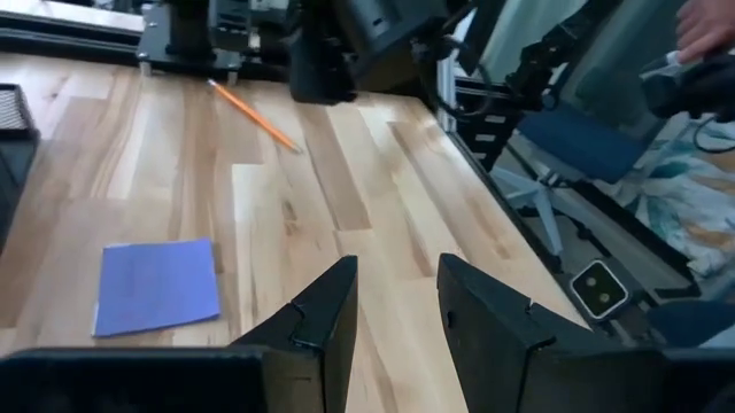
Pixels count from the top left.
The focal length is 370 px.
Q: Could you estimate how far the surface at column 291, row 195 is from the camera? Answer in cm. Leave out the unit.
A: 38.5
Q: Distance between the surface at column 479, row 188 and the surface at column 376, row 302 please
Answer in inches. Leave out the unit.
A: 9.7
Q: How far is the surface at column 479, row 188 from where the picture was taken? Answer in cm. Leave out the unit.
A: 48.8
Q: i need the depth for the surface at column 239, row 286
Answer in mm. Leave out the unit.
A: 291
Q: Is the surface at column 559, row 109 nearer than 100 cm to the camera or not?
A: No
